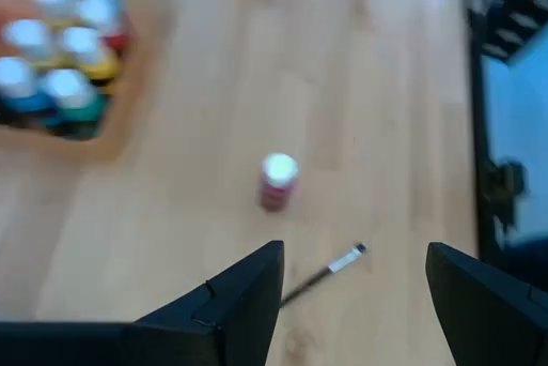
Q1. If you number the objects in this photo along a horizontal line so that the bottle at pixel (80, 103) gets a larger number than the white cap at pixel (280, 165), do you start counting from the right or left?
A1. right

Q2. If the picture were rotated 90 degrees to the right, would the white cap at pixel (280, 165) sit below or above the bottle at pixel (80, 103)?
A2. below

